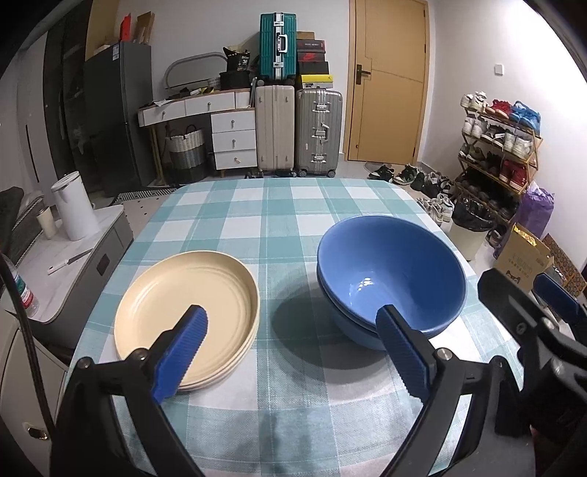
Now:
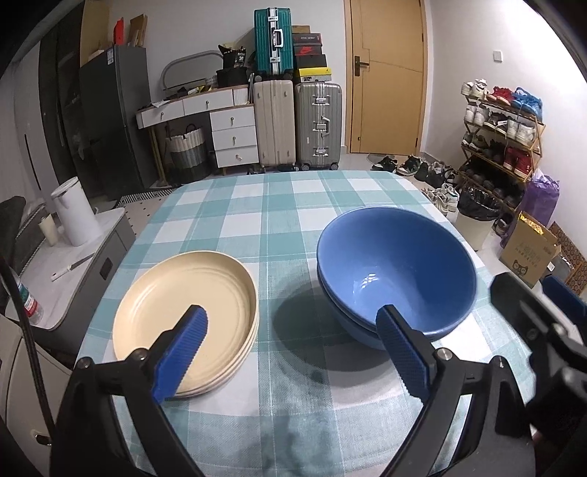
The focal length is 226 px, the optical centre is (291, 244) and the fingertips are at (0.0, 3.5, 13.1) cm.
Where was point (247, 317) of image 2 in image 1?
[248, 316]
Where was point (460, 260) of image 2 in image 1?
[453, 268]
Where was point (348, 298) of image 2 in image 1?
[346, 299]
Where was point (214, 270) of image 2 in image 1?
[216, 270]
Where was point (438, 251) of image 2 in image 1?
[431, 259]
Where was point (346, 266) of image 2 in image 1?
[346, 270]
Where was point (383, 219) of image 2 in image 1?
[380, 227]
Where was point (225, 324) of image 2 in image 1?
[225, 323]
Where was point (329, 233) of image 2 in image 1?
[328, 238]
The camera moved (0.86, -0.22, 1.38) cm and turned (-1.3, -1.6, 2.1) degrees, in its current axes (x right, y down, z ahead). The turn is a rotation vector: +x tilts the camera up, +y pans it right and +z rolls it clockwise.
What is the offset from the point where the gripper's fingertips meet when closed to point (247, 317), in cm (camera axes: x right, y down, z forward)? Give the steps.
Match in image 1: (248, 316)
Lens distortion: small
Corrected for the turn = (248, 316) rotated by (1.3, 1.6, -2.1) degrees = (257, 311)
Disparity in x = 257 − 247 = 10 px
Pixels from centre = 257 − 291 = -34 px
Depth = (focal length × move right − pixels from centre × move ahead) ÷ disparity = (226 × 0.86 − (-34) × 1.38) ÷ 10 = (194.36 − (-46.92)) ÷ 10 = 241.28 ÷ 10 = 24.1 cm
Right of the camera ≈ -4.9 cm
Down from the camera ≈ 8.2 cm
From the fingertips = (right, down, depth) − fingertips = (-4.9, 8.2, 24.1) − (0.0, 3.5, 13.1) = (-4.9, 4.7, 11.0) cm
If I closed now, would that point be between the fingertips? no
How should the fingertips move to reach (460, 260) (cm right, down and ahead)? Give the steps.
Match in image 1: (453, 268)
Lens distortion: too large to triangulate
Depth ≈ 19.6 cm
Right of the camera ≈ 18.6 cm
Down from the camera ≈ 1.8 cm
From the fingertips = (right, down, depth) − fingertips = (18.6, 1.8, 19.6) − (0.0, 3.5, 13.1) = (18.6, -1.7, 6.5) cm
If I closed now, would that point be between the fingertips? no
